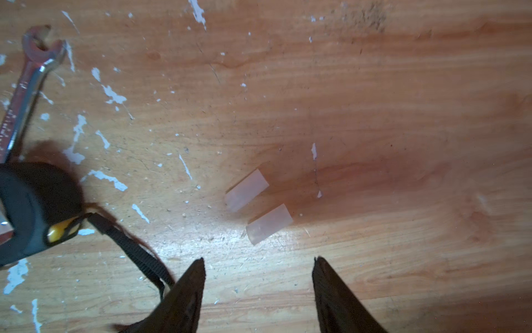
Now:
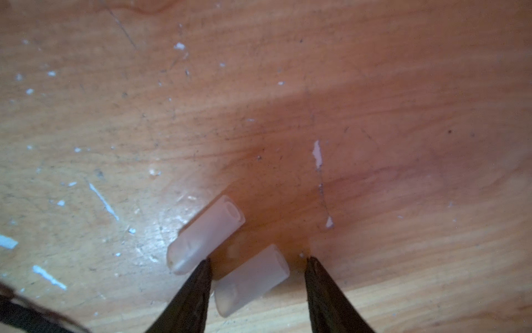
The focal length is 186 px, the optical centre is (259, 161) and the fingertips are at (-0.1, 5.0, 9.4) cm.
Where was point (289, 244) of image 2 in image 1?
[293, 205]
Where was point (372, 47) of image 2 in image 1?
[346, 95]
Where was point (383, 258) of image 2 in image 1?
[353, 222]
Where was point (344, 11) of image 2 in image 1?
[331, 76]
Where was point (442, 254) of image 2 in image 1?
[390, 224]
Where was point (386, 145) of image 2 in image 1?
[354, 149]
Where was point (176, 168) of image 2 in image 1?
[231, 151]
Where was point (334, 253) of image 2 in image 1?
[322, 215]
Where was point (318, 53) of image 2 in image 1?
[317, 95]
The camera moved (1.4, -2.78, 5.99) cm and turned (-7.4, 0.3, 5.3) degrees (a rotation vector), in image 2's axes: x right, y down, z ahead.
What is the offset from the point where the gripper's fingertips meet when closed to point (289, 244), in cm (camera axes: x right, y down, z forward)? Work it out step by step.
In image 1: (293, 205)
Lens distortion: small
Corrected for the turn = (293, 205) rotated by (7.4, -0.3, -5.3) degrees = (294, 177)
Shift in y = 177 - 244 = -67 px
Pixels from centre = 177 - 161 = 16 px
Depth = (focal length * move down - pixels from centre * move ahead) / shift = (186 * (-2.78) - 16 * 5.99) / (-67) = (-517.08 - 95.84) / (-67) = -612.92 / (-67) = 9.1 cm
Right of the camera: about 1.4 cm
Down from the camera: about 3.8 cm
From the fingertips = (right, down, depth) - fingertips = (1.4, 3.8, 9.1) - (-0.1, 5.0, 9.4) = (1.5, -1.2, -0.3) cm
Between the fingers? maybe
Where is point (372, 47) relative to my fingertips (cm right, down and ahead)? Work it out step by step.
In image 1: (346, 95)
Lens distortion: small
Corrected for the turn = (346, 95) rotated by (7.4, -0.3, -5.3) degrees = (342, 58)
Shift in x = 342 - 372 = -30 px
Pixels from centre = 342 - 259 = 83 px
Depth = (focal length * move right - pixels from centre * move ahead) / shift = (186 * 1.4 - 83 * 5.99) / (-30) = (260.4 - 497.17) / (-30) = -236.77 / (-30) = 7.9 cm
Right of the camera: about 4.8 cm
Down from the camera: about -4.5 cm
From the fingertips = (right, down, depth) - fingertips = (4.8, -4.5, 7.9) - (-0.1, 5.0, 9.4) = (4.9, -9.5, -1.5) cm
Between the fingers? no
